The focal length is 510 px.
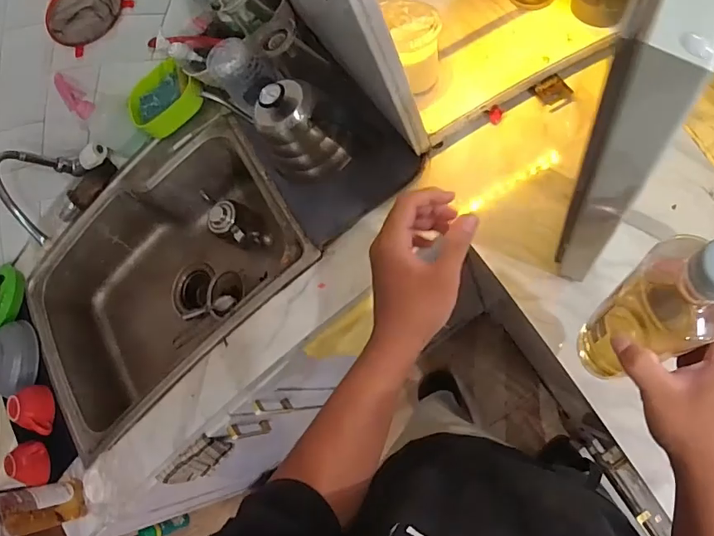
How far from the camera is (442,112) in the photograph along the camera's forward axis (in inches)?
26.67

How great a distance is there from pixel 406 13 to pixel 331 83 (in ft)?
0.561

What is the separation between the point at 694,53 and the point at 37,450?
1015mm

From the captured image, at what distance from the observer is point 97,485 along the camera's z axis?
72.9 cm

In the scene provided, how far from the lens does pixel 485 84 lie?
674 millimetres

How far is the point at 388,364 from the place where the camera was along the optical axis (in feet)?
1.377

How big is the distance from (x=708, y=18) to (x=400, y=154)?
0.541m

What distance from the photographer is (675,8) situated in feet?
0.584

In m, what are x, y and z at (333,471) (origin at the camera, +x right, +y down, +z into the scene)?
(-0.023, 0.164, 0.397)

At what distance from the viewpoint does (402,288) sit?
42.4 cm

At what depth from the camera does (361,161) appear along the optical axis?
724 mm

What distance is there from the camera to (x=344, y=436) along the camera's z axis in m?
0.407

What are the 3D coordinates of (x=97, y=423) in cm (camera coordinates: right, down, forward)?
(-49.4, 25.0, 82.9)

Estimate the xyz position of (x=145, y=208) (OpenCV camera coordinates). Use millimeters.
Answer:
(-431, -135, 972)

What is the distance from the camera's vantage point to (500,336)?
134.8 cm

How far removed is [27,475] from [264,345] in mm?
518
